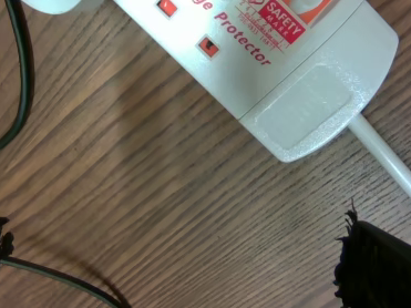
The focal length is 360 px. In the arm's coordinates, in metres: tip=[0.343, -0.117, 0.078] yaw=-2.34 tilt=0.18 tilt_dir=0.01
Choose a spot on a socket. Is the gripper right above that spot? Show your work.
Socket: pixel (265, 31)
Where the gripper would land: (196, 126)
Offset right in the image ≈ 0.026 m
Offset up in the image ≈ 0.049 m
Image right, in the arm's axes = (cos(yaw), sin(yaw)) = (cos(-2.34), sin(-2.34)) = (-0.696, -0.718)
Image up, in the arm's axes = (-sin(yaw), cos(yaw)) = (0.718, -0.696)
Move = offset right × image right + offset up × image up = 0.026 × (-0.696, -0.718) + 0.049 × (0.718, -0.696) = (0.017, -0.053) m
New position = tip + move = (0.343, -0.117) + (0.017, -0.053) = (0.360, -0.170) m
Length of the move = √(0.017² + (-0.053)²) = 0.056 m
Lined up (within 0.02 m)? 0.056 ≥ 0.02, so no
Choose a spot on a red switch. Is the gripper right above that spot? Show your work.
Red switch: pixel (170, 8)
Where the gripper would land: (196, 126)
Offset right in the image ≈ -0.009 m
Offset up in the image ≈ 0.057 m
Image right, in the arm's axes = (cos(yaw), sin(yaw)) = (cos(-2.34), sin(-2.34)) = (-0.696, -0.718)
Image up, in the arm's axes = (-sin(yaw), cos(yaw)) = (0.718, -0.696)
Move = offset right × image right + offset up × image up = -0.009 × (-0.696, -0.718) + 0.057 × (0.718, -0.696) = (0.047, -0.033) m
New position = tip + move = (0.343, -0.117) + (0.047, -0.033) = (0.390, -0.150) m
Length of the move = √(0.047² + (-0.033)²) = 0.057 m
Lined up (within 0.02 m)? 0.057 ≥ 0.02, so no
